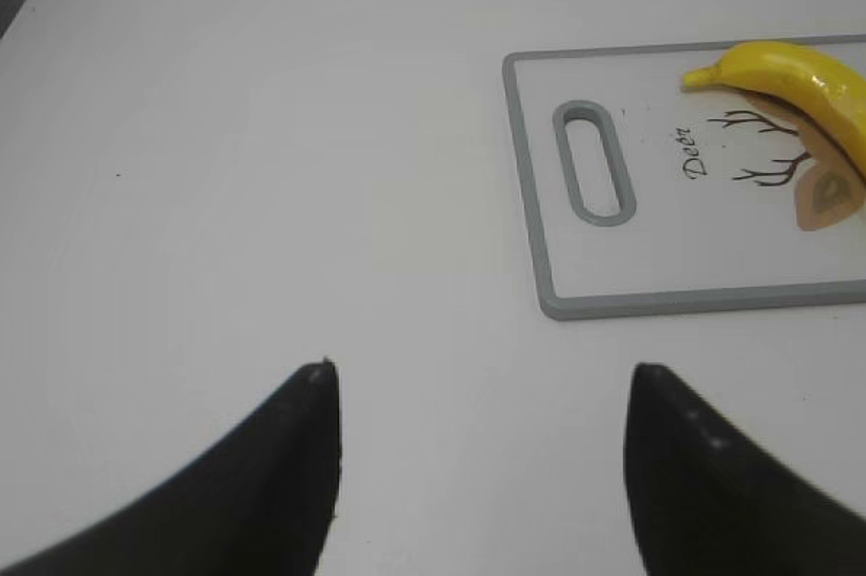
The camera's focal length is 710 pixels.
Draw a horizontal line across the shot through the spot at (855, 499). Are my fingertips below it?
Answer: No.
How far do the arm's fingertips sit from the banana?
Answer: 42.8 cm.
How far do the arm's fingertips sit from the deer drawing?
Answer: 39.4 cm.
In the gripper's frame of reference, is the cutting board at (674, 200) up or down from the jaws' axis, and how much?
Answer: 6.4 cm down.
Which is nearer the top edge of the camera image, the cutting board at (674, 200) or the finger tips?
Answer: The cutting board at (674, 200).
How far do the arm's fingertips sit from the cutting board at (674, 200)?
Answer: 34.4 cm.
